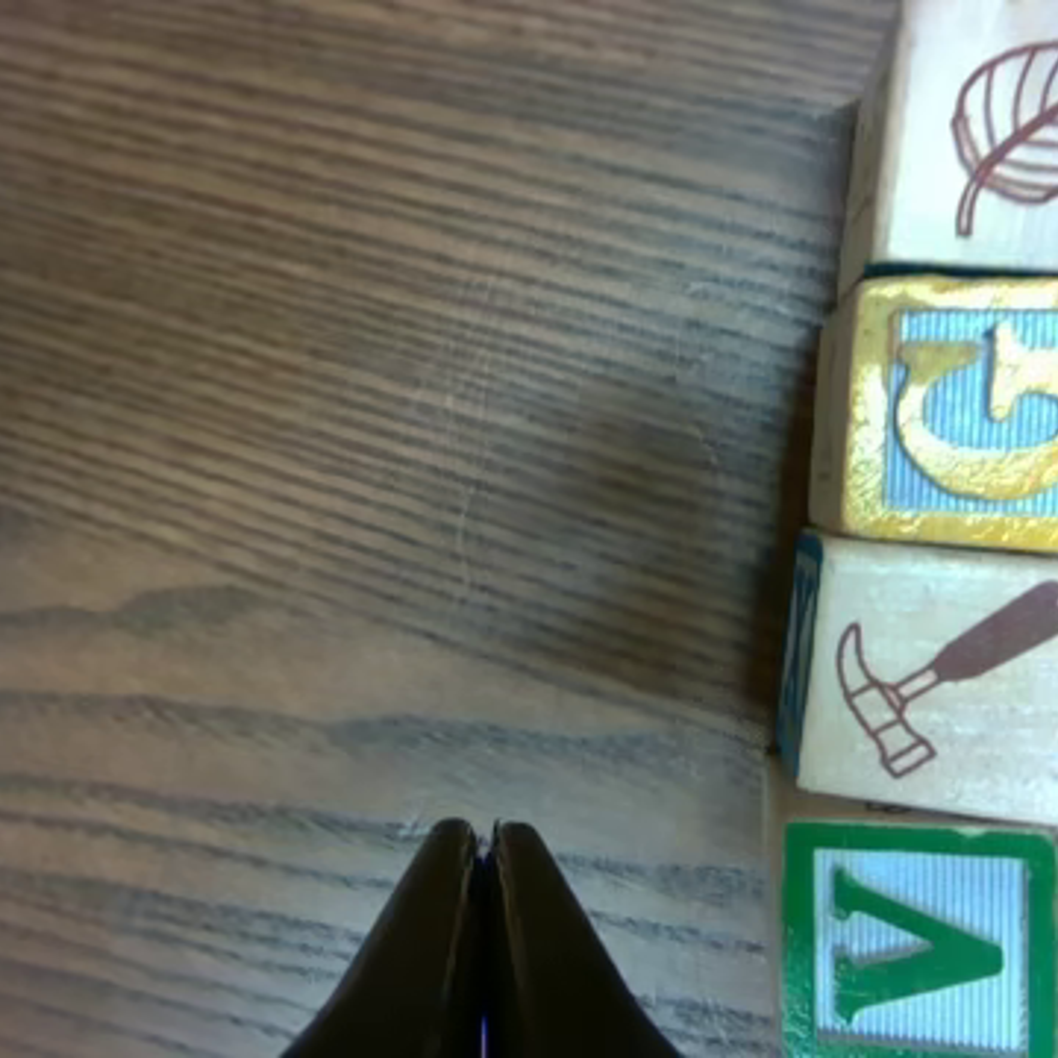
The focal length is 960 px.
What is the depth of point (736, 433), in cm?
14.0
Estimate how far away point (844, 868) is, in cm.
11.0
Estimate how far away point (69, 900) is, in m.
0.167
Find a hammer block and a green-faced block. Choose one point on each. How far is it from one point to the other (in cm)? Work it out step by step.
Hammer block: at (941, 659), depth ≈ 10.7 cm
Green-faced block: at (915, 900), depth ≈ 10.8 cm
Gap across the image ≈ 2.8 cm
Depth gap = 10.8 − 10.7 = 0.1 cm
Distance = √(gap across the image² + depth gap²) = √(2.8² + 0.1²) = 2.8 cm
